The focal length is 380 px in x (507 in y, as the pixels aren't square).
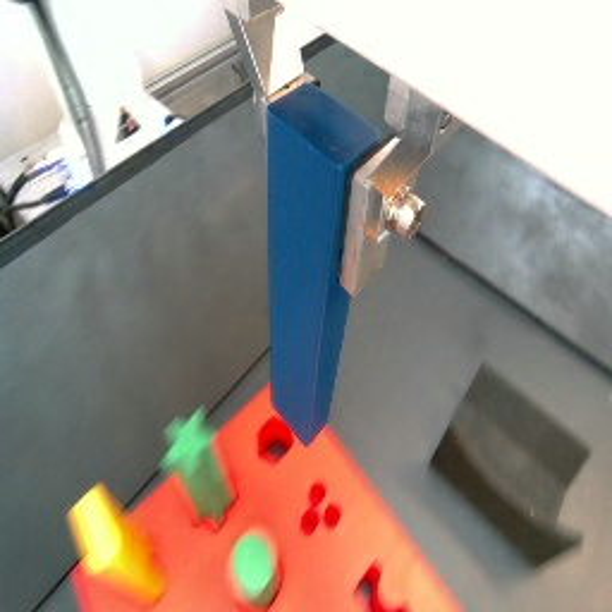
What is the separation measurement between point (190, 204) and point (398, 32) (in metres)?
0.372

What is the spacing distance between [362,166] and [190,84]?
2.900 ft

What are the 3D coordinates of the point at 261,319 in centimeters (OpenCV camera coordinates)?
(-4.6, 1.0, 46.7)

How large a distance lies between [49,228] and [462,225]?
51.1 cm

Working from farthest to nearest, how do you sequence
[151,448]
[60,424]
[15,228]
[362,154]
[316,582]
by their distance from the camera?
[15,228]
[151,448]
[60,424]
[316,582]
[362,154]

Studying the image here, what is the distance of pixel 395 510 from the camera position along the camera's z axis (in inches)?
15.18

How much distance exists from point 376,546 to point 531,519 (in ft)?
0.455

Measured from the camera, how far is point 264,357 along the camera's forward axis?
0.474 m

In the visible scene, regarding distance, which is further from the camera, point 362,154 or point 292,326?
point 292,326

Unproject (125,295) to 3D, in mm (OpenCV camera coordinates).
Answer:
(-178, -10, 382)

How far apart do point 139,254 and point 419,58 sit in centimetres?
36.6

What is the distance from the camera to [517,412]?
0.409 meters

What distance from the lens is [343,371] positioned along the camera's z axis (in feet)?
1.525

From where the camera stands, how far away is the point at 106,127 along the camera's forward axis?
49.7cm

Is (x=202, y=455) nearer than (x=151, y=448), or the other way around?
(x=202, y=455)

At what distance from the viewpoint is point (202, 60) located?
878 millimetres

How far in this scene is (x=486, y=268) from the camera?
52.1cm

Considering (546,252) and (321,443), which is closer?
(321,443)

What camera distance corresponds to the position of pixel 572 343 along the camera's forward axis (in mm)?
473

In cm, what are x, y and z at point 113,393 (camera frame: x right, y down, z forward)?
(-18.7, 6.4, 37.6)

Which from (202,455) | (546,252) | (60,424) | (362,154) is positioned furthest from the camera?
(546,252)

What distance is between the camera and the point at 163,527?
33.3cm

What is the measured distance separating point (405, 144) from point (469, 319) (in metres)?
0.438
